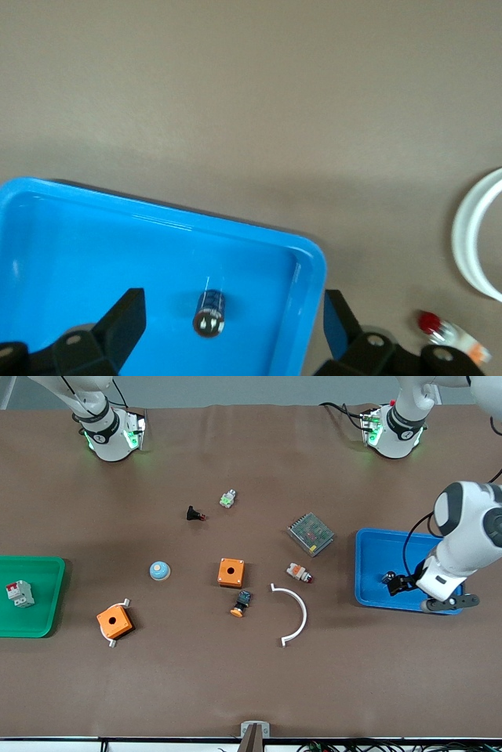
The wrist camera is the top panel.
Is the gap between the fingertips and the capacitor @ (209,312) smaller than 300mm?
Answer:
yes
